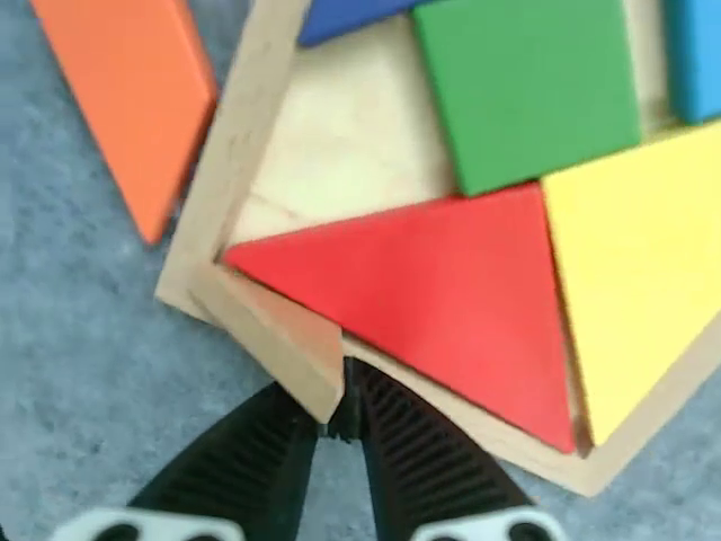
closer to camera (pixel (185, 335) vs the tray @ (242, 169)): tray @ (242, 169)
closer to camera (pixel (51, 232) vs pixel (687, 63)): pixel (687, 63)
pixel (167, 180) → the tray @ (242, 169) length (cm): 1.6
